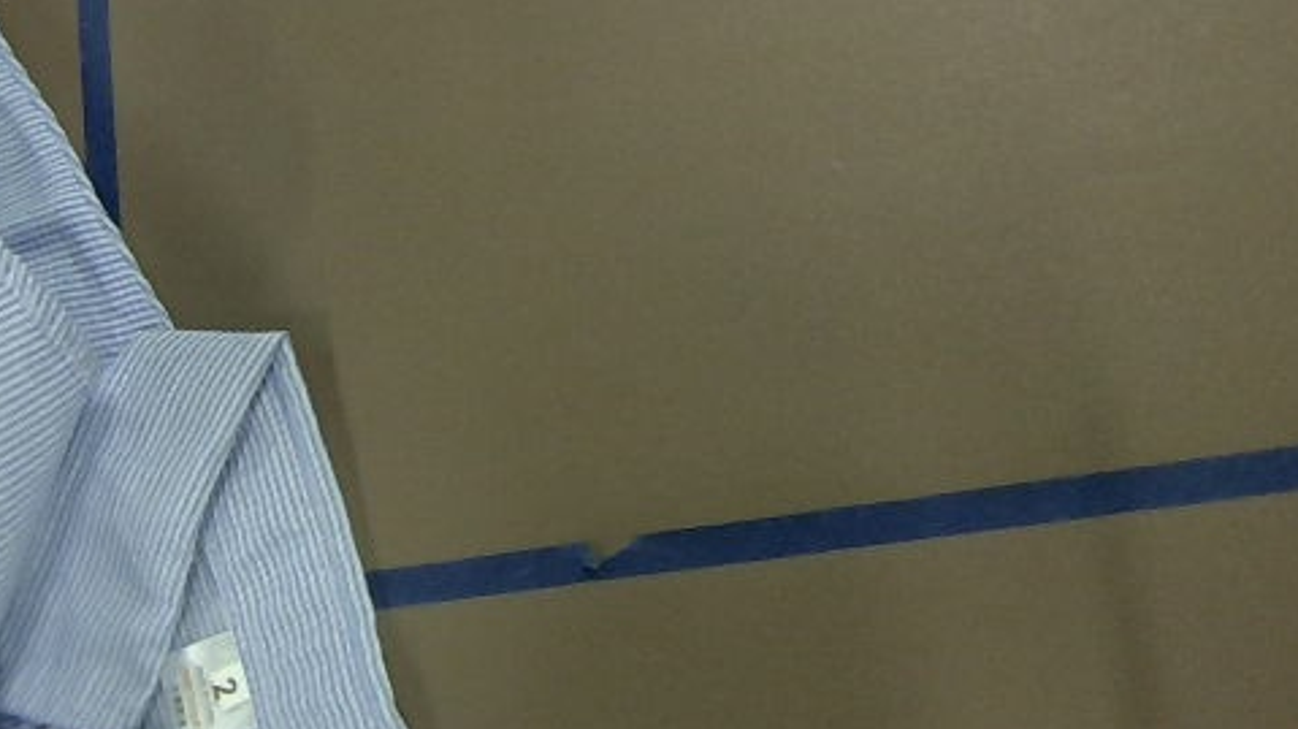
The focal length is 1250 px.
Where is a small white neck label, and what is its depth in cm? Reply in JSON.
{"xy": [204, 684], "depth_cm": 31.2}
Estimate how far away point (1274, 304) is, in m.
0.287
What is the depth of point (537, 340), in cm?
32.1
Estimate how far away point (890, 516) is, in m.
0.295
